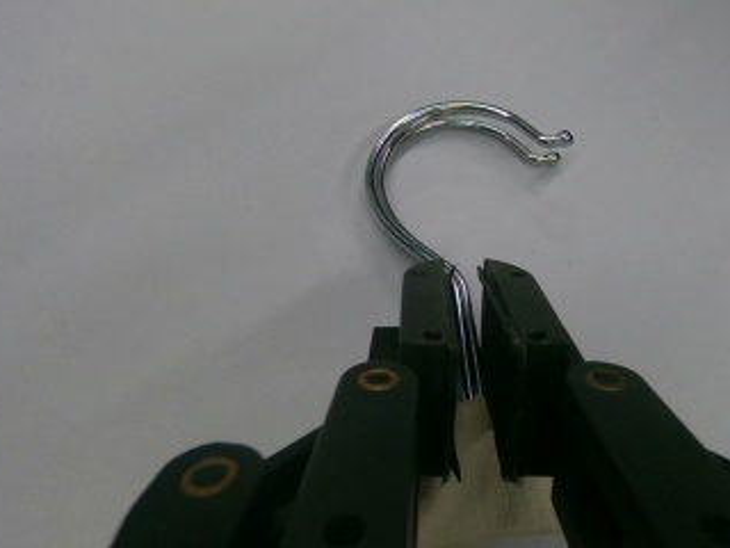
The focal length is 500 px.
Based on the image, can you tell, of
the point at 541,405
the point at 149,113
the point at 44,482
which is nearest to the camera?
the point at 541,405

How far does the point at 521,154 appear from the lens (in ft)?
0.437

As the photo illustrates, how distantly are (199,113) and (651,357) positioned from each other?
0.130 metres

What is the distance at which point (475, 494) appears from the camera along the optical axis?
3.27 inches

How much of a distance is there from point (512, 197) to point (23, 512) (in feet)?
0.407

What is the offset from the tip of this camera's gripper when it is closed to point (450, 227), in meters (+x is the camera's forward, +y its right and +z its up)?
(0.012, 0.001, 0.019)

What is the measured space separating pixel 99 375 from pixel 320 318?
0.046 metres

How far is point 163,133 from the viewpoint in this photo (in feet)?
0.428

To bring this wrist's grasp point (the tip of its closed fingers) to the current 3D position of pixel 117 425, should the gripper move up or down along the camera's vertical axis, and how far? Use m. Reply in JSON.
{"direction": "down", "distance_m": 0.023}

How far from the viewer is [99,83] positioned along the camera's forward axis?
135mm

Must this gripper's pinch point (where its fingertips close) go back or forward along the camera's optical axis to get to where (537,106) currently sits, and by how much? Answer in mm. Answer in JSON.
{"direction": "forward", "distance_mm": 30}

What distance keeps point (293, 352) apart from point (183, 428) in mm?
26

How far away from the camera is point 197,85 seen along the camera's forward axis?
0.137m

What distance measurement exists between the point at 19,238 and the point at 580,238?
0.437 feet

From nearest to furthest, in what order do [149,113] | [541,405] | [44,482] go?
[541,405], [44,482], [149,113]

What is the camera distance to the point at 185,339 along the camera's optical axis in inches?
4.34

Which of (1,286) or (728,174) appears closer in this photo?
(1,286)

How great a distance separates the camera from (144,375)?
107 millimetres

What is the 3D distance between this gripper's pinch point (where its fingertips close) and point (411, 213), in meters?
0.028

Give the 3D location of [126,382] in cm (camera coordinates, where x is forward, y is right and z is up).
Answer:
(10.6, -4.8, -2.2)

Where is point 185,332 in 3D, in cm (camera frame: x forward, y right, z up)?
(11.1, -3.8, -1.3)

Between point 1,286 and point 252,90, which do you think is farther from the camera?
point 252,90

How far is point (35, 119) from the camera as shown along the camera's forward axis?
13.0 cm

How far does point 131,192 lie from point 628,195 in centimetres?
12.9

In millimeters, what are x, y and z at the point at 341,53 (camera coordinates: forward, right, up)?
(145, -7, 64)

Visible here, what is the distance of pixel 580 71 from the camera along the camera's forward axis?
148mm
